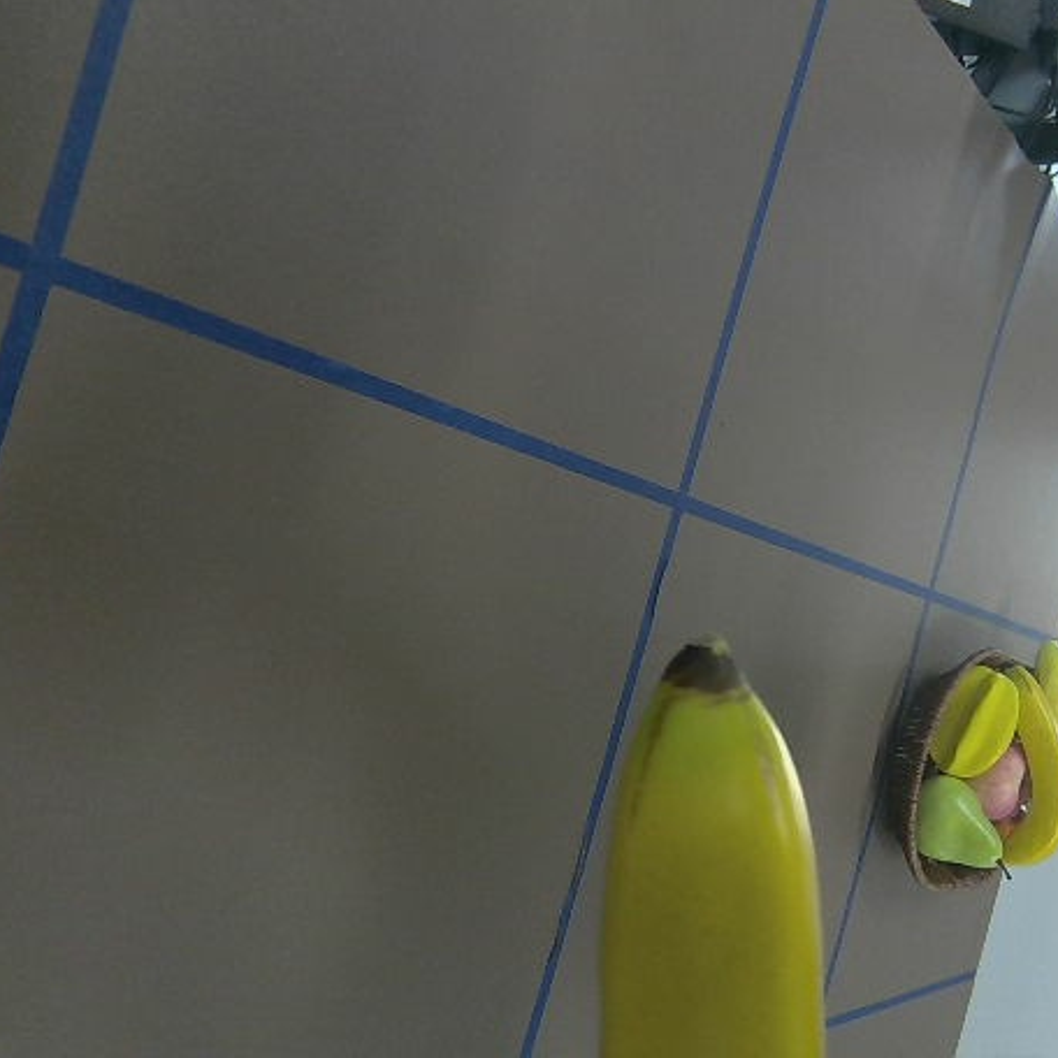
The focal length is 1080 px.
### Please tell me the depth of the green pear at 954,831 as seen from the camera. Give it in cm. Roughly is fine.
98cm.

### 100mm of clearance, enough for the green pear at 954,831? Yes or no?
Yes.

